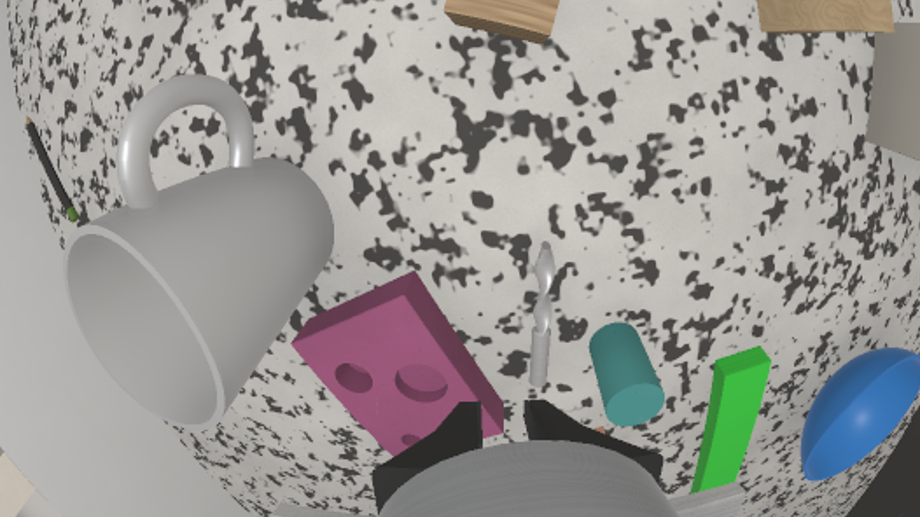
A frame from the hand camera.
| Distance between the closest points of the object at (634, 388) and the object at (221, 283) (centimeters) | 12.2 cm |
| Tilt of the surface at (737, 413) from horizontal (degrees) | 0 degrees |
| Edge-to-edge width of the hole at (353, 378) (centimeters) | 1.9 cm |
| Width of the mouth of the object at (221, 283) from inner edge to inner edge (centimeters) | 6.5 cm |
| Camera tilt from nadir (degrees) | 26 degrees |
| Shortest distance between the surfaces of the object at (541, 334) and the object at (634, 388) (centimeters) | 2.0 cm |
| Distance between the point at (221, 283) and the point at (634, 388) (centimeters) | 14.1 cm |
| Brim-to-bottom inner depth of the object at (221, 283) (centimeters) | 8.6 cm |
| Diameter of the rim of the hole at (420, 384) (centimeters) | 2.4 cm |
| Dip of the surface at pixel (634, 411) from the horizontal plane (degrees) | 0 degrees |
